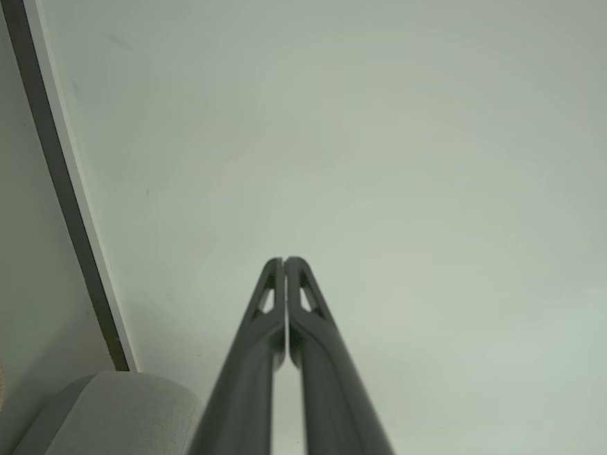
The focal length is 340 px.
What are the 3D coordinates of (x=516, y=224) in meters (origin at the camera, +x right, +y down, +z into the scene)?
(0.449, -0.005, 0.737)

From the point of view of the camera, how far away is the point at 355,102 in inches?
24.47

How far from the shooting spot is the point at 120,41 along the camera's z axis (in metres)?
0.557

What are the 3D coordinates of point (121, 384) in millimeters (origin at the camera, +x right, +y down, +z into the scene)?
(-371, 321, 644)

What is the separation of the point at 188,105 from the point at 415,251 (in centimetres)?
55.8

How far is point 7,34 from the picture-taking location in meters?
0.531

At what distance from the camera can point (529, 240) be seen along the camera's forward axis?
2.477 feet

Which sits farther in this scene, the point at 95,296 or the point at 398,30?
the point at 95,296

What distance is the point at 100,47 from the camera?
1.830 ft

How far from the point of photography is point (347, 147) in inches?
25.83

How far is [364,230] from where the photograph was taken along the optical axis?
2.421 ft

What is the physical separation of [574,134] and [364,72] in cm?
41.5

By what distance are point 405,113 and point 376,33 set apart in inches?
5.64

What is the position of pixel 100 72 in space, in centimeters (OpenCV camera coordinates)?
(-36.0, -27.8, 57.6)

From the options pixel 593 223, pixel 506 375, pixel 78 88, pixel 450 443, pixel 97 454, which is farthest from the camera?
pixel 450 443

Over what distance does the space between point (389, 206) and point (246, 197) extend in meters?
0.295

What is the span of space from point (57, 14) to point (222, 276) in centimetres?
58.2

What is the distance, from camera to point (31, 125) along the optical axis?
599 millimetres

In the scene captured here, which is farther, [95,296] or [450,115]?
[95,296]

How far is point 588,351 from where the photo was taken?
91.3 centimetres

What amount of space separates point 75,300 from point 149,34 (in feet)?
1.968

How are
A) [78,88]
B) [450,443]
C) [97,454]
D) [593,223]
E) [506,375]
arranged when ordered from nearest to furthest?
1. [97,454]
2. [78,88]
3. [593,223]
4. [506,375]
5. [450,443]
